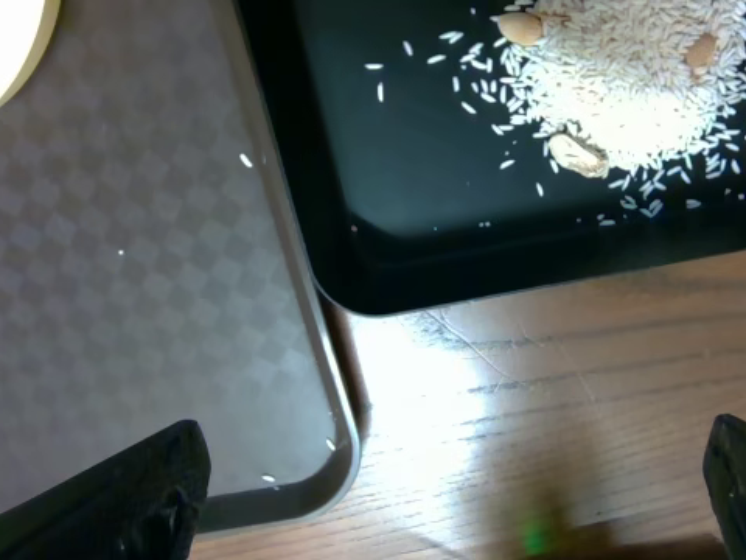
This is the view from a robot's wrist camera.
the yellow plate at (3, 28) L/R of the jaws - left
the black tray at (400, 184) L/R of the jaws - left
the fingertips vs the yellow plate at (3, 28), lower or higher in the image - lower
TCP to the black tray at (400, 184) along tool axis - 151 millimeters
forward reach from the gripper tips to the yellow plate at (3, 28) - 159 millimeters
